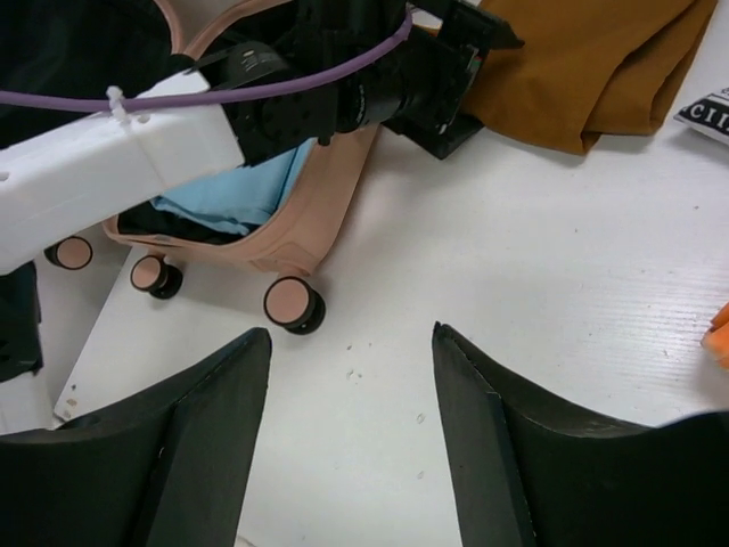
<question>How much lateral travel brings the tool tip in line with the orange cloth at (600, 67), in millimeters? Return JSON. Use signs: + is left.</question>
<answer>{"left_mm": -202}</answer>
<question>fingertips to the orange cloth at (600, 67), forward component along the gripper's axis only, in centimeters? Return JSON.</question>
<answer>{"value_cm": 29.1}</answer>
